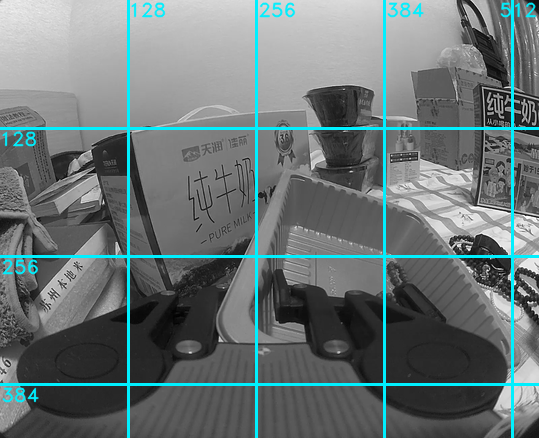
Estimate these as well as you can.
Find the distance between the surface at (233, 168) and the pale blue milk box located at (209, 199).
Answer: 42 mm
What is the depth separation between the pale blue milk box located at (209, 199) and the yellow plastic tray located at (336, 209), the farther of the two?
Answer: 90 mm
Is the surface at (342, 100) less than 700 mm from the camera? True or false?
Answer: True
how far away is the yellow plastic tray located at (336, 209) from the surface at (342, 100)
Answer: 272 mm
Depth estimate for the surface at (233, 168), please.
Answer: 245 mm
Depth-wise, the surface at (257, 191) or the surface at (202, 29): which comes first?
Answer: The surface at (257, 191)
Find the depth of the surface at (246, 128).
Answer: 252 mm
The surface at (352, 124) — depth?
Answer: 485 mm
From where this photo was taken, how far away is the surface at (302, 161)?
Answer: 354 mm
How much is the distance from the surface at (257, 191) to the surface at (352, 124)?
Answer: 327 mm
